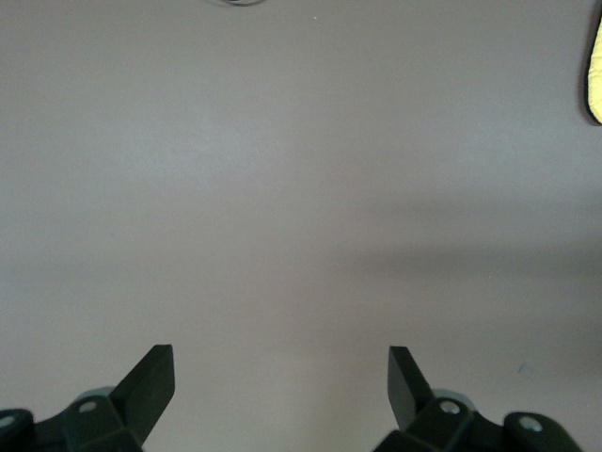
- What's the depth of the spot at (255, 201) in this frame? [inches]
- 24.0 inches
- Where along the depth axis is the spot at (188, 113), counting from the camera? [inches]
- 23.4 inches
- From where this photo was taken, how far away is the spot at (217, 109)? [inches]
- 23.2 inches
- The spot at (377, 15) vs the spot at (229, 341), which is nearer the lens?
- the spot at (377, 15)
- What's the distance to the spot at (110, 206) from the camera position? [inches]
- 24.5 inches
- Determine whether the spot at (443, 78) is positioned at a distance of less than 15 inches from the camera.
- nope
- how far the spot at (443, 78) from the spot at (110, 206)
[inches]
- 23.1 inches
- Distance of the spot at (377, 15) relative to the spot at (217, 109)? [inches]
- 11.4 inches
